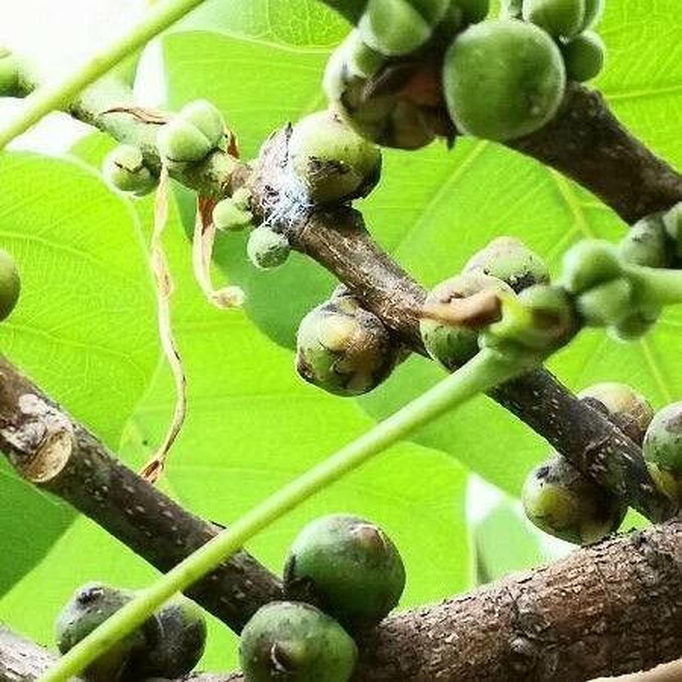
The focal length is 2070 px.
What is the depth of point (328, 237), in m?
0.190
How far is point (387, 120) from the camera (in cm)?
14.6
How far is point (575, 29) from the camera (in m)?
0.147
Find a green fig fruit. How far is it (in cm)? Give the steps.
Position in the image: (346, 570)
Edges: (294, 543), (399, 599)
Apparent span = sqrt((399 - 294)**2 + (599 - 543)**2) = 119 px
Real span ~ 1.0 cm
Distance = focal length * real span / apparent span = 2070 * 1.0 / 119 = 17.4 cm
